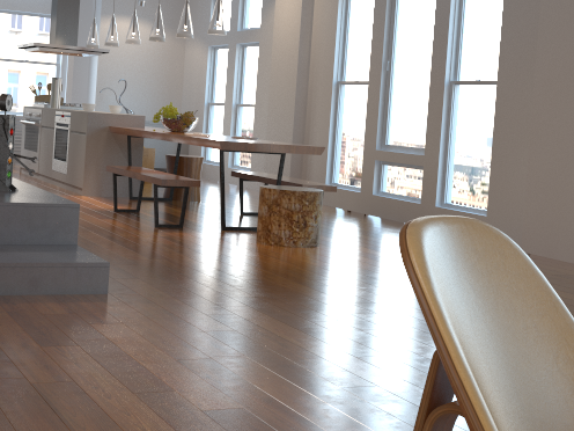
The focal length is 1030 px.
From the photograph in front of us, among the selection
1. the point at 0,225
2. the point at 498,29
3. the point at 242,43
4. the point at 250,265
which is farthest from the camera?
the point at 242,43

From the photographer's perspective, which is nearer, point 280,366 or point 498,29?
point 280,366

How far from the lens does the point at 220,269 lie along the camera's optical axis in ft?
19.7

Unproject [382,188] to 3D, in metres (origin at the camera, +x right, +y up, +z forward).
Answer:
(0.95, 0.27, 10.22)

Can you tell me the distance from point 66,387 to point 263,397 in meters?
0.63

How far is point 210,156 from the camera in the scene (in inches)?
560

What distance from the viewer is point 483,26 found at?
8877mm

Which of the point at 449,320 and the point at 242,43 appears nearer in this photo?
the point at 449,320

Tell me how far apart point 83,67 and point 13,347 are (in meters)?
11.5

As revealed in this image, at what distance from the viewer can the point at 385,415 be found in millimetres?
3261

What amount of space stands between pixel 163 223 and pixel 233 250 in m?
1.52

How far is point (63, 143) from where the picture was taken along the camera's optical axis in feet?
35.6

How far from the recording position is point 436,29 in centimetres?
929

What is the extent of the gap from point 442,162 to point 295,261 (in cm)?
309

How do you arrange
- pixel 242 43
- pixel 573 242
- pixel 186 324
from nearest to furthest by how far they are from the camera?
pixel 186 324, pixel 573 242, pixel 242 43

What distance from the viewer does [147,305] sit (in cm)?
476

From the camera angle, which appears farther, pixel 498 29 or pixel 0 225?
pixel 498 29

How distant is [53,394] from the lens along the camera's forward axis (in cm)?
321

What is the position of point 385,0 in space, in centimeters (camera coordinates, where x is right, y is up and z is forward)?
(98, 212, 1007)

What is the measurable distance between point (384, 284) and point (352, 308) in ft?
2.87

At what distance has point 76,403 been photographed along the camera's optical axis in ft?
10.3

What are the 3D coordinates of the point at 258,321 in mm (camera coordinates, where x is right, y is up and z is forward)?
(-126, -466, 4577)

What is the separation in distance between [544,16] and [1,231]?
14.9ft
